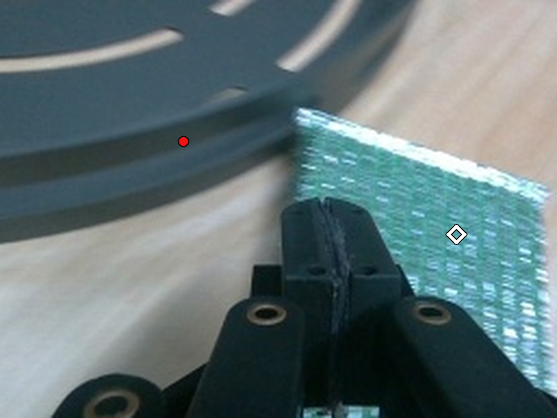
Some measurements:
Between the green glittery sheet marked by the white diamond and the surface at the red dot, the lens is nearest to the surface at the red dot.
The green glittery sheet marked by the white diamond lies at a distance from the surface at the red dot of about 9.5 cm.
